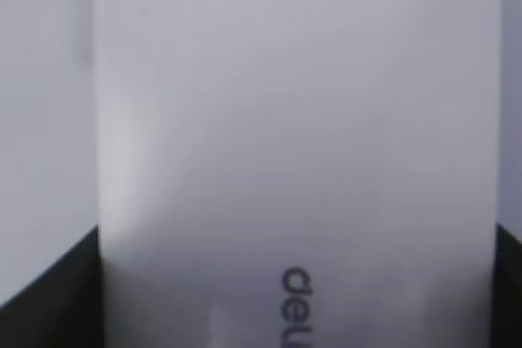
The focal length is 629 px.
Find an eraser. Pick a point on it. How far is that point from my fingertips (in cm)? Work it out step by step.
Where the fingertips would meet: pixel (293, 254), depth ≈ 12.1 cm
Eraser: pixel (297, 160), depth ≈ 9.5 cm
Ahead = object depth - fingertip depth = 9.5 - 12.1 = -2.6 cm
Right of the fingertips ≈ 0.1 cm
Down from the fingertips ≈ -2.0 cm
Straight-line distance = √(ahead² + right² + down²) = √((-2.6)² + 0.1² + (-2.0)²) = 3.3 cm
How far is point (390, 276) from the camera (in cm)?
9.7
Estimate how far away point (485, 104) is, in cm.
9.5
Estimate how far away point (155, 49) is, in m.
0.09
